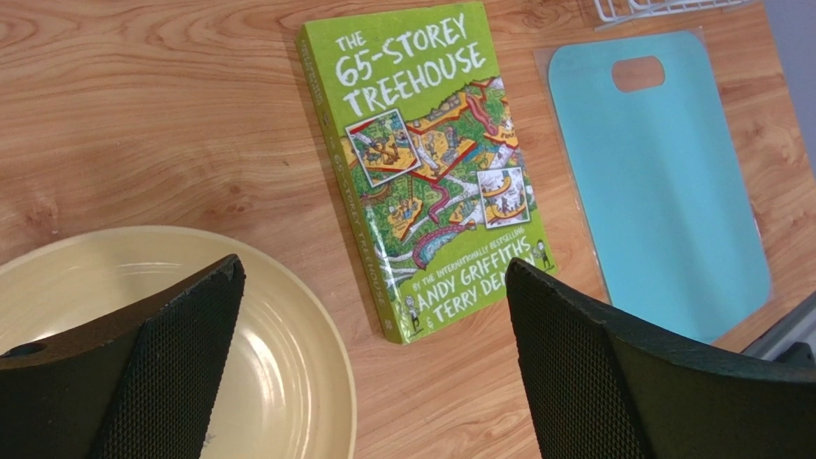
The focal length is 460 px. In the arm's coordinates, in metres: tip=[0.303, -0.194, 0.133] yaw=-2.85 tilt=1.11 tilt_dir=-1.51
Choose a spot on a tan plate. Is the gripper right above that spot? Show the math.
Tan plate: at (283, 416)
Spot straight below the gripper: (292, 278)
Offset right in the picture ≈ 0.001 m
Offset up in the picture ≈ -0.072 m
Picture right, in the arm's axes = (cos(yaw), sin(yaw)) = (cos(-2.85), sin(-2.85)) = (-0.958, -0.287)
Picture up, in the arm's axes = (-sin(yaw), cos(yaw)) = (0.287, -0.958)
Move = offset right × picture right + offset up × picture up = 0.001 × (-0.958, -0.287) + (-0.072) × (0.287, -0.958) = (-0.022, 0.069) m
New position = tip + move = (0.303, -0.194) + (-0.022, 0.069) = (0.281, -0.125) m
Length of the move = √((-0.022)² + 0.069²) = 0.072 m
Lined up (within 0.02 m)? 0.072 ≥ 0.02, so no
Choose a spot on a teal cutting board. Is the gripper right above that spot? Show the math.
Teal cutting board: at (650, 149)
Spot straight below the gripper: (292, 278)
Offset right in the picture ≈ 0.342 m
Offset up in the picture ≈ 0.130 m
Picture right, in the arm's axes = (cos(yaw), sin(yaw)) = (cos(-2.85), sin(-2.85)) = (-0.958, -0.287)
Picture up, in the arm's axes = (-sin(yaw), cos(yaw)) = (0.287, -0.958)
Move = offset right × picture right + offset up × picture up = 0.342 × (-0.958, -0.287) + 0.130 × (0.287, -0.958) = (-0.290, -0.223) m
New position = tip + move = (0.303, -0.194) + (-0.290, -0.223) = (0.013, -0.417) m
Length of the move = √((-0.290)² + (-0.223)²) = 0.366 m
Lined up (within 0.02 m)? 0.366 ≥ 0.02, so no
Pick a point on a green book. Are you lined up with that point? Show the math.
Green book: at (401, 70)
Spot straight below the gripper: (292, 278)
Offset right in the picture ≈ 0.061 m
Offset up in the picture ≈ 0.130 m
Picture right, in the arm's axes = (cos(yaw), sin(yaw)) = (cos(-2.85), sin(-2.85)) = (-0.958, -0.287)
Picture up, in the arm's axes = (-sin(yaw), cos(yaw)) = (0.287, -0.958)
Move = offset right × picture right + offset up × picture up = 0.061 × (-0.958, -0.287) + 0.130 × (0.287, -0.958) = (-0.021, -0.142) m
New position = tip + move = (0.303, -0.194) + (-0.021, -0.142) = (0.282, -0.336) m
Length of the move = √((-0.021)² + (-0.142)²) = 0.144 m
Lined up (within 0.02 m)? 0.144 ≥ 0.02, so no
